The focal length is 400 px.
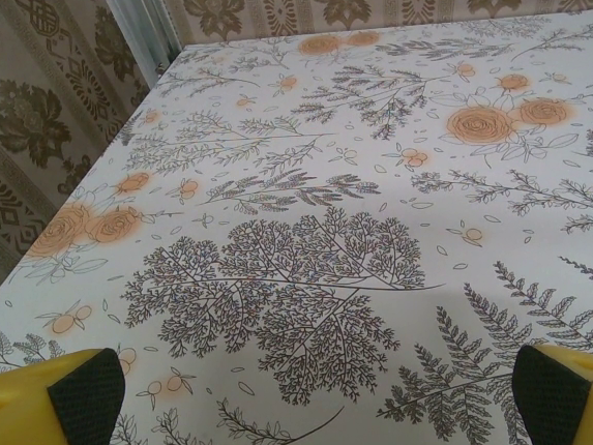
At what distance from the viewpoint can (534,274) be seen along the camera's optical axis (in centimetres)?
18.0

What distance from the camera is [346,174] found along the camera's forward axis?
24.8 cm

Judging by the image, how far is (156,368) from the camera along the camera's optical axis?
18.6 cm

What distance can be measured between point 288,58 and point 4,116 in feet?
0.76

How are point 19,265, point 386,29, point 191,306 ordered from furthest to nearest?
point 386,29
point 19,265
point 191,306

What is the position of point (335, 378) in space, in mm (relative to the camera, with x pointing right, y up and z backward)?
(16, -65, -167)

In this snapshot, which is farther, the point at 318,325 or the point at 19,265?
the point at 19,265

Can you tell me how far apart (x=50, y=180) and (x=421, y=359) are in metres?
0.33

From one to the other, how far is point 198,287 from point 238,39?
341mm

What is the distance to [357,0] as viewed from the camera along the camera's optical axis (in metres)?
0.40

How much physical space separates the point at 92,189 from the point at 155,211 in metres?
0.06

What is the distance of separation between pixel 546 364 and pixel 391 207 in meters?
0.15

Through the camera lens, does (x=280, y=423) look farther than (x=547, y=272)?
No

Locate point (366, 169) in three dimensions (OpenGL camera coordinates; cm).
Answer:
(4.4, 3.3, -24.8)

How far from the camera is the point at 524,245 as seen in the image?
191 millimetres

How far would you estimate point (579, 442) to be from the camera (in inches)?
2.79

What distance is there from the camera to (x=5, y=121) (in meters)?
0.31

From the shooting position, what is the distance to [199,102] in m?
0.34

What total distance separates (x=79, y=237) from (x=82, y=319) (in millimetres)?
64

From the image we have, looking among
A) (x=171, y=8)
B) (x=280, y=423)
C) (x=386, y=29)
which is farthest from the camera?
(x=171, y=8)

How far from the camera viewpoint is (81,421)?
8.1 centimetres

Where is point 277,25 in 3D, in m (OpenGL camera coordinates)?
(-0.020, 0.213, -0.433)

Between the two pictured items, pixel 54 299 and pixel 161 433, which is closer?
pixel 161 433
